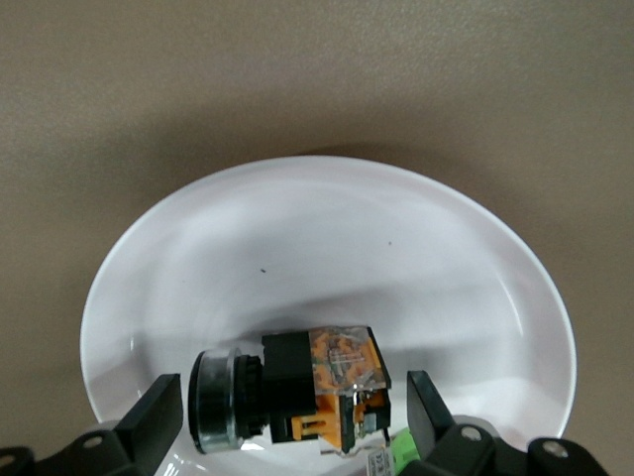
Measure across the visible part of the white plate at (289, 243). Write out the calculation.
Actual size ≈ 16.0 cm
Edge pixels: (94, 281), (565, 311)
Apparent size = √((565 - 94)² + (311 - 281)²) = 472 px
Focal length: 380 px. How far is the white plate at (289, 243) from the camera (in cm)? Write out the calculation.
Distance = focal length · actual size / apparent size = 380 · 16.0 / 472 = 12.9 cm
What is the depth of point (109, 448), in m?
0.10
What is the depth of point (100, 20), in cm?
12.2
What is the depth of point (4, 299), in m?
0.16
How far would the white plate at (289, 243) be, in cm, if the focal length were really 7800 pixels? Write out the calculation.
Distance = focal length · actual size / apparent size = 7800 · 16.0 / 472 = 264.4 cm
